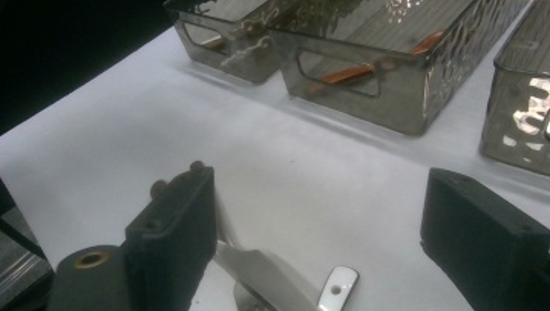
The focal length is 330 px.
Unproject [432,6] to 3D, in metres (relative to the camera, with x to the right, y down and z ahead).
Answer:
(0.189, -0.178, 0.394)

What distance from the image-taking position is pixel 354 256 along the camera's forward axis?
8.45 inches

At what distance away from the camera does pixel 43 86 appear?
83.3 cm

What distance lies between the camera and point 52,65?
82.3cm

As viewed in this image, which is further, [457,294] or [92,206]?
[92,206]

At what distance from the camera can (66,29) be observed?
31.70 inches

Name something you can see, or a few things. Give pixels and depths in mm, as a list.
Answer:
- knife (271,281): 206 mm

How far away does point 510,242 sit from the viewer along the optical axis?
0.07m

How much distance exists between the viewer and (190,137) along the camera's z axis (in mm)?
354

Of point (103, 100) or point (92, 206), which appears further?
point (103, 100)

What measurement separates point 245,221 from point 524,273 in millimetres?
209

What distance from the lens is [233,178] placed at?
0.966 feet

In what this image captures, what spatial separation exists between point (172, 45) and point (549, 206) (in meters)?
0.51

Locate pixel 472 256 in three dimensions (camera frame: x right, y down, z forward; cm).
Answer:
(4.8, 2.5, 7.8)

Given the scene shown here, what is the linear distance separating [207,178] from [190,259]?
0.02 m

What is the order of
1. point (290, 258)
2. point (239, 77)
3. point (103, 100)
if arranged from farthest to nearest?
point (103, 100) → point (239, 77) → point (290, 258)

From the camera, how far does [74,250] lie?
0.29 metres

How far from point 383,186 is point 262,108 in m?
0.16
